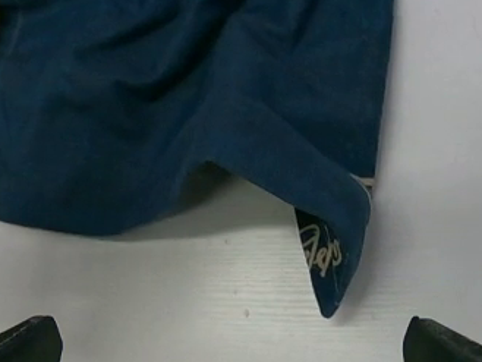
Operator: How far does the cloth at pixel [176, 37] sit to either side of the jaws? I need it in cm. Number only. Use signs: + is right.
Robot: -4.0
Operator: How much does the wrist need to advance for the fingertips to be even with the cloth? I need it in cm. Number only.
Robot: 31.0
